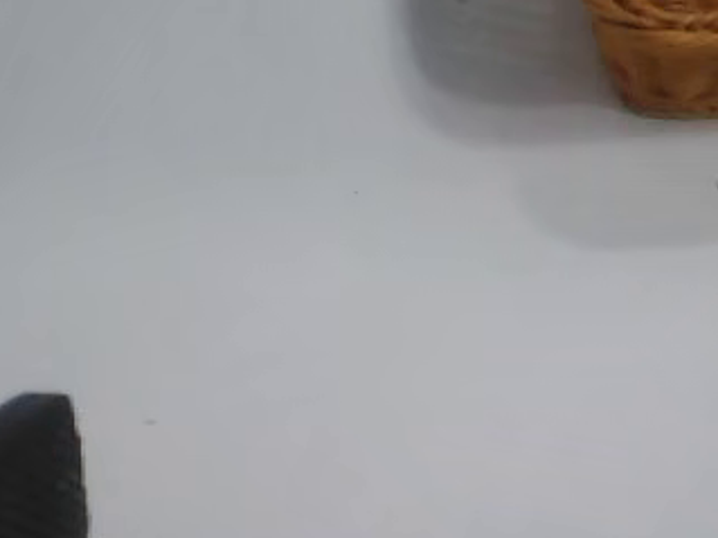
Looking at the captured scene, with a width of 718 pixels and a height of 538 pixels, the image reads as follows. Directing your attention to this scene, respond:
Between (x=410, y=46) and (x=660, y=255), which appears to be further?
(x=410, y=46)

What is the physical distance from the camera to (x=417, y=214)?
0.403m

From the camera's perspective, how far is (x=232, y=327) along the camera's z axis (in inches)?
15.00

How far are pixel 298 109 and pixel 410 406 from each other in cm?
12.8

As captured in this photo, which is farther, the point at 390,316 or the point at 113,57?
the point at 113,57

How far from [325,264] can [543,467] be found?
0.329 feet

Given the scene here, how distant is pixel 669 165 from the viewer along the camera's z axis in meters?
0.412

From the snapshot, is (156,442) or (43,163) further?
(43,163)

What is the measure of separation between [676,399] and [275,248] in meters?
0.141

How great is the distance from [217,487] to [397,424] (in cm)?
5.6

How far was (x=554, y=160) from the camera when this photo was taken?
1.363 feet

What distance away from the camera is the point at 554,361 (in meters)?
0.369

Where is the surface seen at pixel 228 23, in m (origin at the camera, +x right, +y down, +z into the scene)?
(-0.050, -0.095, 0.455)

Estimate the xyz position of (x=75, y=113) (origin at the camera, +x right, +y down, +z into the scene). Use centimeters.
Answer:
(-10.1, -5.6, 43.2)

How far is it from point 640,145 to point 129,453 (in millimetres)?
206

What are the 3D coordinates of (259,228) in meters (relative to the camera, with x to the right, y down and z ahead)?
(-0.033, -0.014, 0.402)

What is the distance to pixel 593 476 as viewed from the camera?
13.70 inches

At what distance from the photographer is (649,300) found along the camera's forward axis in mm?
381

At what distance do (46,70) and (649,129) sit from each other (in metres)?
0.223

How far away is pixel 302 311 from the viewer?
383 millimetres

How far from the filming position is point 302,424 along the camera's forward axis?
36.1 cm
